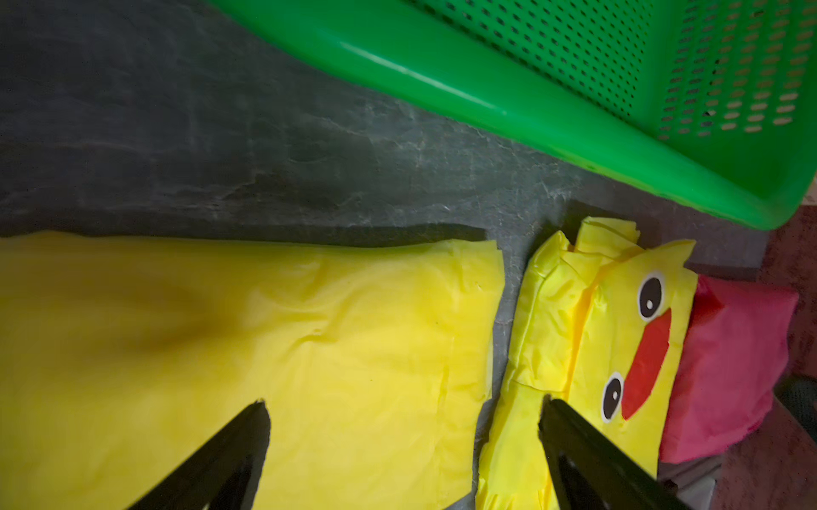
Input: Would the green basket at (665, 92) remain out ahead of the end effector after it moves 300 millimetres forward?
Output: No
Input: What left/right and up/down correction puts the green basket at (665, 92) dead ahead of the jaws, in millimetres?
Output: Jog 218 millimetres to the right and 92 millimetres up.
